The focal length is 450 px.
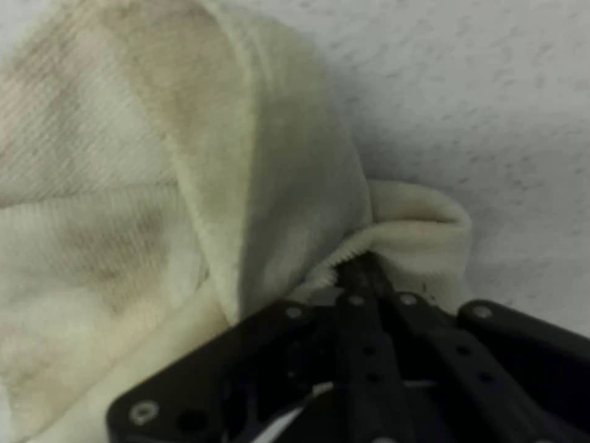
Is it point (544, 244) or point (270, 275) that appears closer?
point (270, 275)

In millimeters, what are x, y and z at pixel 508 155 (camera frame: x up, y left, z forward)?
(25, -83, 180)

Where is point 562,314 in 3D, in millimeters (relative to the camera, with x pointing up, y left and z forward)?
(-45, -129, 225)

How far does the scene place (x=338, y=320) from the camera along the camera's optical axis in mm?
117

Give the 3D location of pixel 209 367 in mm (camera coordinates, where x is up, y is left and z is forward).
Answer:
(-32, 19, 98)

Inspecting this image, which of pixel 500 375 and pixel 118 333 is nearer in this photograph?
pixel 500 375

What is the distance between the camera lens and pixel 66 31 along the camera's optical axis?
12.7 cm

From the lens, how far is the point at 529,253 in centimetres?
20.4

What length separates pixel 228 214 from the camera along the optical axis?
0.140 meters

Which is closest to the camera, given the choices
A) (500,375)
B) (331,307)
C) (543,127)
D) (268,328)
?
(500,375)

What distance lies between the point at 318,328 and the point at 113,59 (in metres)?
0.099

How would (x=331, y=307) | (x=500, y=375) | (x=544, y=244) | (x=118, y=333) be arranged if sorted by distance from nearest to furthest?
(x=500, y=375) < (x=331, y=307) < (x=118, y=333) < (x=544, y=244)

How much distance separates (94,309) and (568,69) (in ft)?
0.630

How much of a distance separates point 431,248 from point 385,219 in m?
0.019

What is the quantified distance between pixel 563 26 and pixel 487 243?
0.279ft

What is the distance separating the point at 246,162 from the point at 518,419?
94 mm

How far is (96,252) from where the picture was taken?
147 millimetres

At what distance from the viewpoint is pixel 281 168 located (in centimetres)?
14.0

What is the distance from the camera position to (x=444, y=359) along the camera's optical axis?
0.097m

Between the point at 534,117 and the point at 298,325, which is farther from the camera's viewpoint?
the point at 534,117

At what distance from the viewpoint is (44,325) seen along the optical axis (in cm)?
15.6

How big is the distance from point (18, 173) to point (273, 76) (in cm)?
8.3

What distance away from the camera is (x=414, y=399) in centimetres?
9.3
